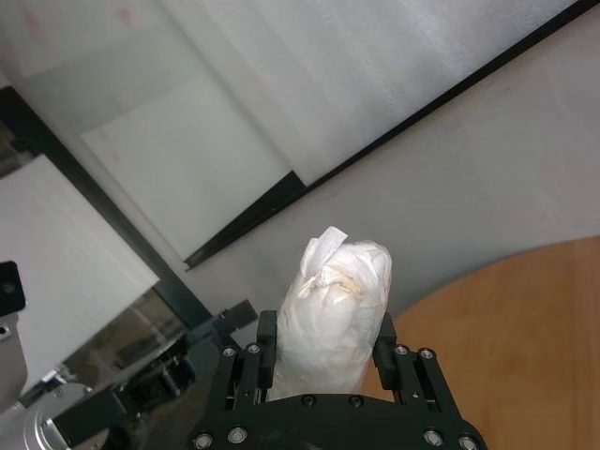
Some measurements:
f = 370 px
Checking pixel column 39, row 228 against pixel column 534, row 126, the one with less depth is pixel column 534, row 126.
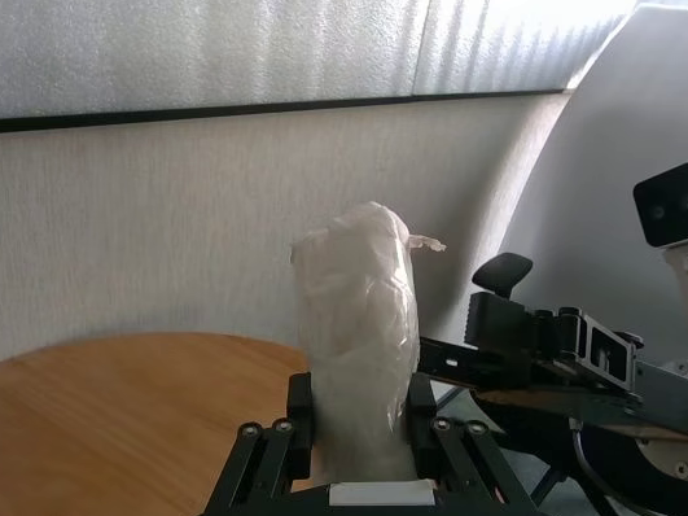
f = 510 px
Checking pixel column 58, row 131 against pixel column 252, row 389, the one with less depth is pixel column 58, row 131.
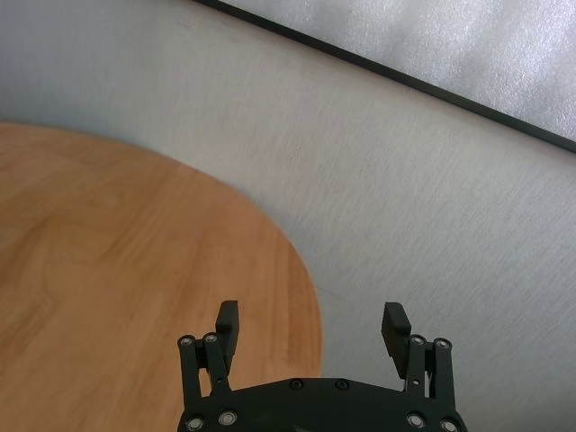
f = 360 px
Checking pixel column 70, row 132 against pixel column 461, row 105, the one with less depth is pixel column 461, row 105.
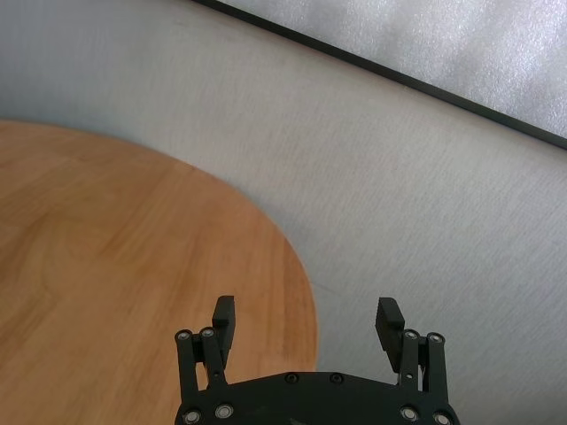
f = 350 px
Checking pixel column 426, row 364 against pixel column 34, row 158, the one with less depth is pixel column 426, row 364.
